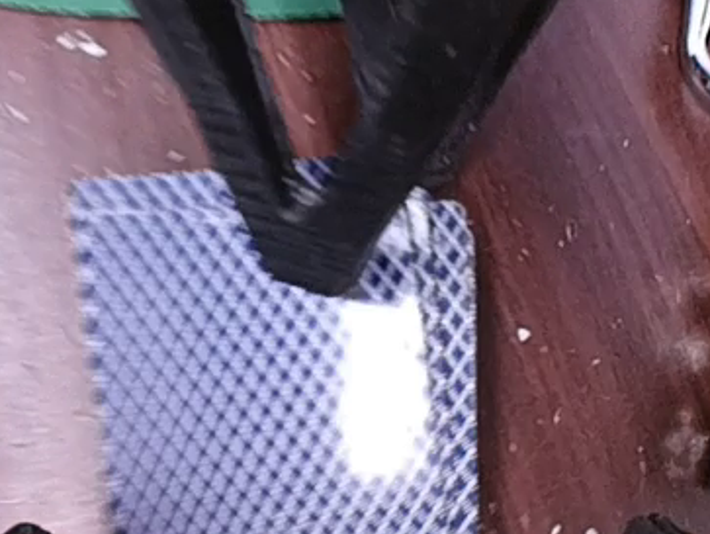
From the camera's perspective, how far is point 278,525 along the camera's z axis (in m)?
0.115

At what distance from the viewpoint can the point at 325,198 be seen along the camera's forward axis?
0.307 ft

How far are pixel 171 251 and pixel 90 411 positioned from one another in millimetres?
47

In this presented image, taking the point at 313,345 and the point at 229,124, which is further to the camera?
the point at 313,345

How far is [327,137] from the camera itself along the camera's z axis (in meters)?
0.151

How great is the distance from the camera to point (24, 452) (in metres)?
0.134

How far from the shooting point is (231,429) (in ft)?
0.378

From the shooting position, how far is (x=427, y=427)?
0.403 feet

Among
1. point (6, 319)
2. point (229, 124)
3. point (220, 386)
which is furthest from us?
point (6, 319)

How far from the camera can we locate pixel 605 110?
0.162 meters

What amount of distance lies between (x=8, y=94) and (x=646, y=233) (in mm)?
163

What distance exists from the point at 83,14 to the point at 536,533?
16.7cm

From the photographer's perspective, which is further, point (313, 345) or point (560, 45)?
point (560, 45)

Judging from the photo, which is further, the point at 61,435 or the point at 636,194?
the point at 636,194

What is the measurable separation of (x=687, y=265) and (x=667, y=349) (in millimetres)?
23

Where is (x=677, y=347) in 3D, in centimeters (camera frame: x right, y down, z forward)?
(8.3, 2.2, 15.8)

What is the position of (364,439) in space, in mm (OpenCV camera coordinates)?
(2, 32, 121)

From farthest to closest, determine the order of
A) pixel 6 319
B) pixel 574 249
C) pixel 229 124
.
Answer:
1. pixel 574 249
2. pixel 6 319
3. pixel 229 124

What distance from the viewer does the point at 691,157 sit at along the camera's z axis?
0.165 metres

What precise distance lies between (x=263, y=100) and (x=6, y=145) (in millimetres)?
84

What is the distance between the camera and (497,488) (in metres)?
0.148

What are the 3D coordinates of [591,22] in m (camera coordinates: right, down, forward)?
(0.065, -0.065, 0.165)
